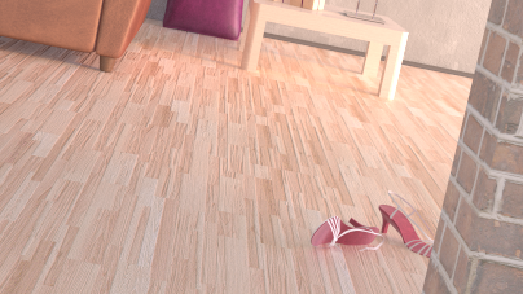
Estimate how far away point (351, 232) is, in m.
2.041
